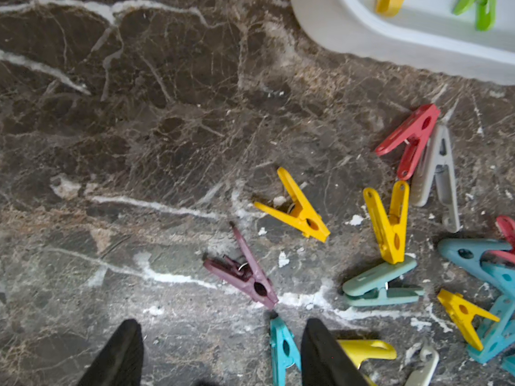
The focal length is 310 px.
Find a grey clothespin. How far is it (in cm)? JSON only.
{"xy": [437, 164], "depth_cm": 22.8}
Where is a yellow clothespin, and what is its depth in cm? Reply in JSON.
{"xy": [305, 219], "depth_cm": 20.8}
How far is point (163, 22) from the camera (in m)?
0.194
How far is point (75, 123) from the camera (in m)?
0.186
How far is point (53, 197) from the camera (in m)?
0.185
